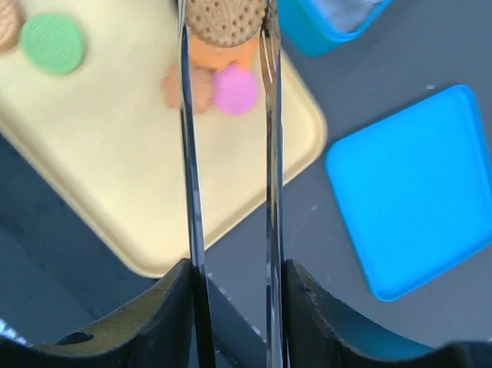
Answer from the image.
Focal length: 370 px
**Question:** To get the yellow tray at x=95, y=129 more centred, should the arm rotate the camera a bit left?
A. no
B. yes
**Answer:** B. yes

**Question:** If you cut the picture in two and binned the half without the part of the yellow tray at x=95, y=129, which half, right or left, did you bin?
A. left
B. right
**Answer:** B. right

